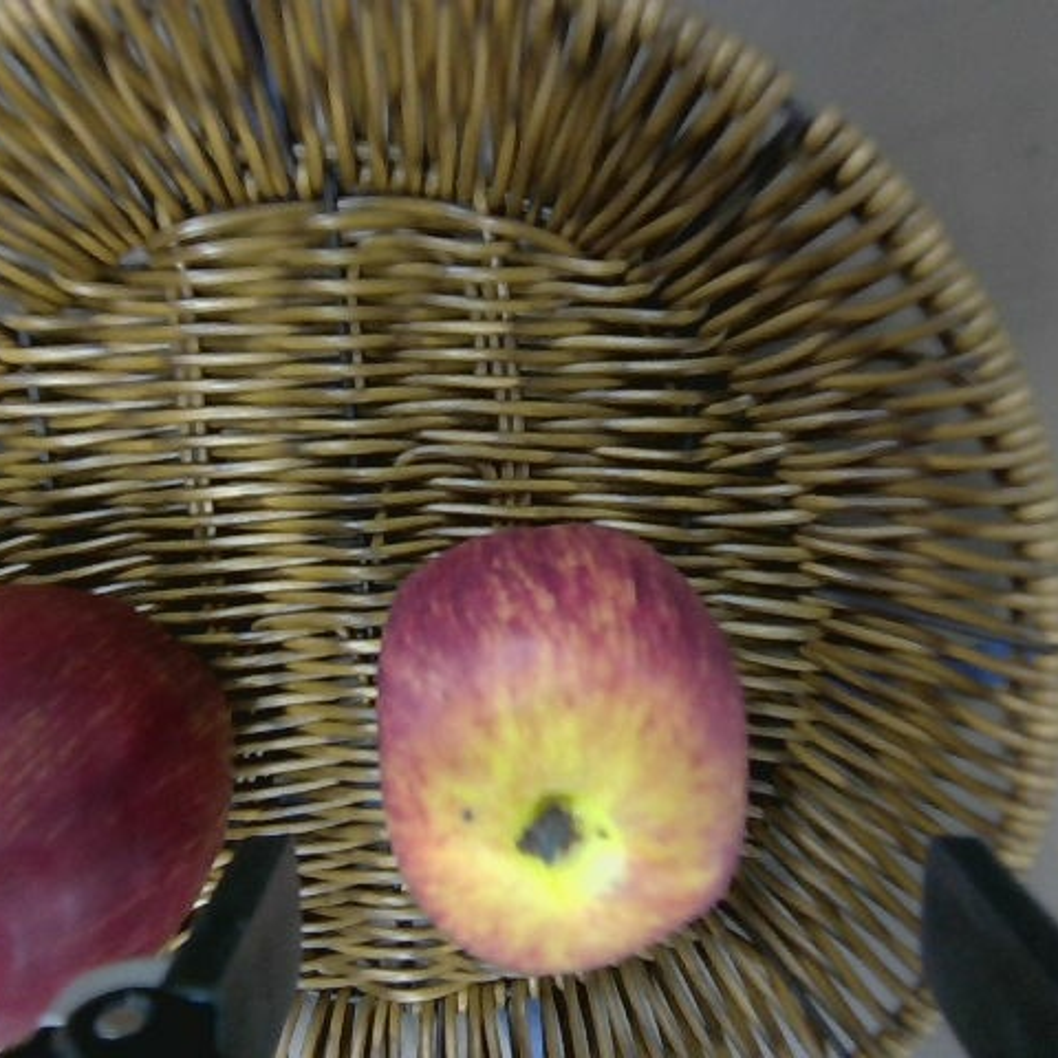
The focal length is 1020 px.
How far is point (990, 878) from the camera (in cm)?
13.1
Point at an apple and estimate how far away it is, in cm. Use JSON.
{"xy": [558, 693], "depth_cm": 14.8}
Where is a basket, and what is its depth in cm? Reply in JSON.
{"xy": [206, 309], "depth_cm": 19.7}
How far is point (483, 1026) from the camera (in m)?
0.23
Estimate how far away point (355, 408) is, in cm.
20.2
